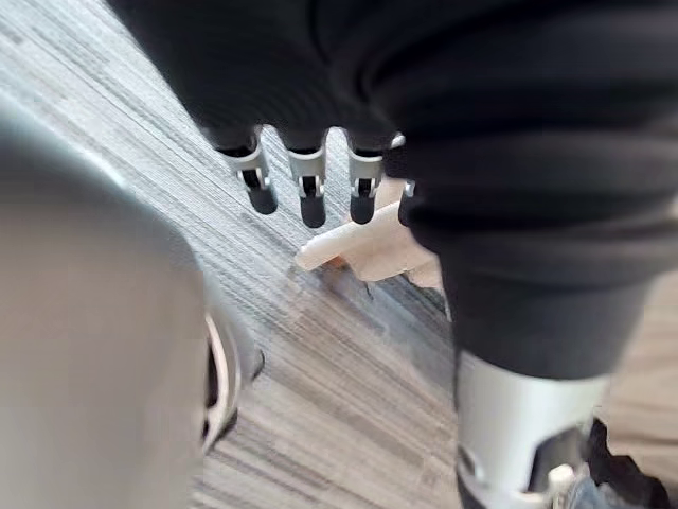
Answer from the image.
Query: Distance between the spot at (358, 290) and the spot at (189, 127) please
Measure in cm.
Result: Approximately 42.8 cm
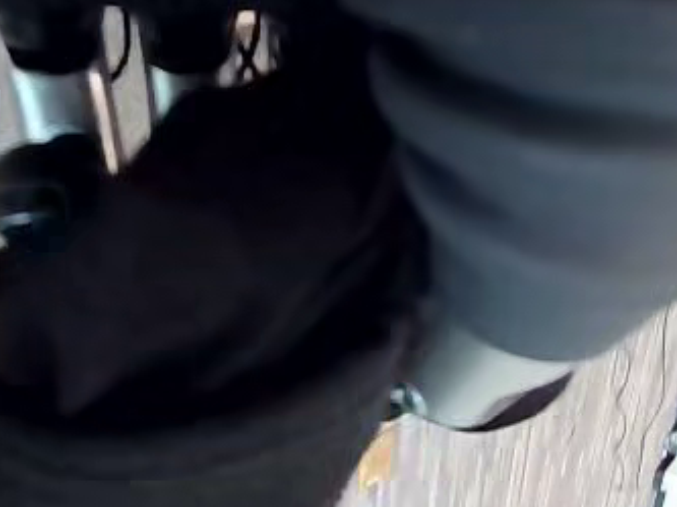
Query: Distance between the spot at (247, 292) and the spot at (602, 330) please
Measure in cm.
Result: Approximately 4.4 cm
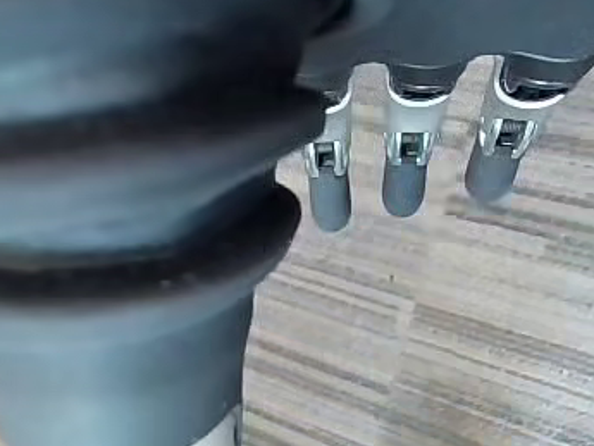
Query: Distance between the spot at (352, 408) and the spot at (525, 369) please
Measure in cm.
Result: Approximately 18.6 cm
